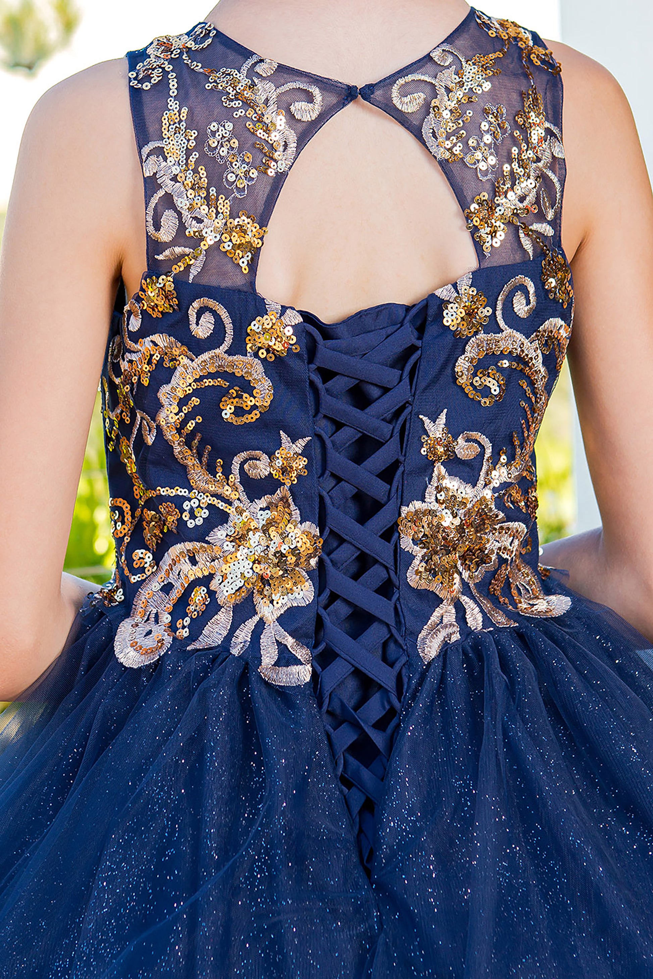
Question: How far is the crisscross ribbon from where the picture was taken?
Answer: Roughly 80.9 centimetres.

Question: Tell me the distance from the viewpoint to the floral sequin appliqué @ (475, 508).
Answer: Approximately 83.0 centimetres.

Question: The crisscross ribbon @ (363, 542) and the spot at (634, 383): distance?
Answer: Roughly 22.0 centimetres in a straight line.

Question: How far into the scene is the keyhole cutout opening, counting from the camera?
Answer: Approximately 79.9 centimetres.

